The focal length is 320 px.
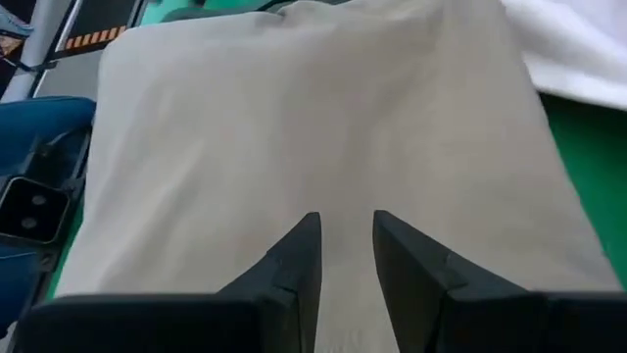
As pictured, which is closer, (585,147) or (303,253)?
(303,253)

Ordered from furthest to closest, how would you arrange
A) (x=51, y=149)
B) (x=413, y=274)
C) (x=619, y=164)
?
(x=51, y=149) → (x=619, y=164) → (x=413, y=274)

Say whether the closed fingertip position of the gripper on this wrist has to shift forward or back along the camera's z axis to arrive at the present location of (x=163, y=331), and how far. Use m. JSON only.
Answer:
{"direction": "back", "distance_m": 0.074}

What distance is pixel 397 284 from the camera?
0.082 metres

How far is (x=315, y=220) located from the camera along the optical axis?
0.336 feet

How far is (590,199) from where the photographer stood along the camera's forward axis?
177mm

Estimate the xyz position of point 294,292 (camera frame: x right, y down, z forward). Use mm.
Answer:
(-3, 23, 62)

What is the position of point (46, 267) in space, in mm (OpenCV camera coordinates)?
(-209, 72, 249)

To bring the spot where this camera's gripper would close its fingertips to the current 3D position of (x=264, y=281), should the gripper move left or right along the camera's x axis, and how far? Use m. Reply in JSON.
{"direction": "left", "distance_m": 0.020}

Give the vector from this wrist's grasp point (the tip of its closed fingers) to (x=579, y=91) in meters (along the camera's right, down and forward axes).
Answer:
(0.160, -0.072, 0.092)

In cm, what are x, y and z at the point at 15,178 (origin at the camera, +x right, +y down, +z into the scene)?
(-21.5, 0.2, 22.8)

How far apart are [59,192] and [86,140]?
0.067 m

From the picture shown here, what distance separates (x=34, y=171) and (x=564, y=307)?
0.329 metres

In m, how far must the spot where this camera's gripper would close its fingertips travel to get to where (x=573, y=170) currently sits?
0.163

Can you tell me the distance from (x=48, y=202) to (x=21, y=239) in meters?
0.031

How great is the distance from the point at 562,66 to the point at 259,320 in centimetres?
26.2

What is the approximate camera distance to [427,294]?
0.067 m

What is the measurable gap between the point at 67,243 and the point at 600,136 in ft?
1.260

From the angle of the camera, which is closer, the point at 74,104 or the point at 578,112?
the point at 578,112

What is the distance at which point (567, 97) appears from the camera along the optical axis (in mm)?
199

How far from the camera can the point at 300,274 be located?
6.8cm

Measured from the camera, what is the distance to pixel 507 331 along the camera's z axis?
0.146 feet

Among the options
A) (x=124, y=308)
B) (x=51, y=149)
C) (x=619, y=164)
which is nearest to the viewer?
(x=124, y=308)

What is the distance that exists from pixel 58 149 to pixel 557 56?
1.302 feet

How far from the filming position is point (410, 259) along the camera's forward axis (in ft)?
0.243

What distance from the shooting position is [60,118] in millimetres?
285

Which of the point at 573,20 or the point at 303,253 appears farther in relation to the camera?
the point at 573,20
